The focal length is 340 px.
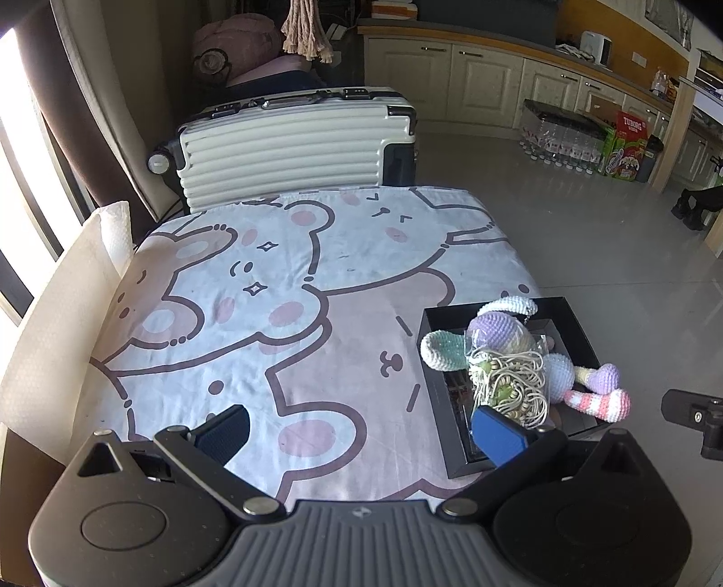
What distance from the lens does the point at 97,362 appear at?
15.32 inches

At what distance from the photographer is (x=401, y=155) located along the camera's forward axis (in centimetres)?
59.9

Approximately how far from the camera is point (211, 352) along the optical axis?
0.40 m

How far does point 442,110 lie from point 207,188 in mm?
1194

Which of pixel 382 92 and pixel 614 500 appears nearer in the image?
pixel 614 500

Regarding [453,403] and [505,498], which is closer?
[505,498]

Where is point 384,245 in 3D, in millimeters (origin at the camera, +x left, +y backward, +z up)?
(-35, -517, 132)

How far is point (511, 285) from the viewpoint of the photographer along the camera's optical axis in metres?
0.47

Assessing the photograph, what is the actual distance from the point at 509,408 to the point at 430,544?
27.8 cm

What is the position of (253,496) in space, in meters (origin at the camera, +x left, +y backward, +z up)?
(0.024, -0.064, -0.036)

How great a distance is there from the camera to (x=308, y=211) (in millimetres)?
577

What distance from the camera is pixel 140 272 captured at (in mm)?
497

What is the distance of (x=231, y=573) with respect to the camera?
4.1 cm

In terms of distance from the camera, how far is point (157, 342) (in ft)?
1.34

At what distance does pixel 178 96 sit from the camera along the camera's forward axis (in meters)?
0.57

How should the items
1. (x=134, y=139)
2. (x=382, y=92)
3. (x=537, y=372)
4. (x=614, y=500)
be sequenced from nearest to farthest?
1. (x=614, y=500)
2. (x=537, y=372)
3. (x=134, y=139)
4. (x=382, y=92)

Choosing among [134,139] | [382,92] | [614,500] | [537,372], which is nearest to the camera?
[614,500]

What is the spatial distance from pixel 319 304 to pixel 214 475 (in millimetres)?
381

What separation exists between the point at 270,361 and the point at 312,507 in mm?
345

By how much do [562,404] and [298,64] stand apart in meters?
0.87

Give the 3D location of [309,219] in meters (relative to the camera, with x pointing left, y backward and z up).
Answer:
(0.093, -0.561, 0.193)

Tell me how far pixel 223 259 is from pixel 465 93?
4.461 feet

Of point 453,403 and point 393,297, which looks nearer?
point 453,403
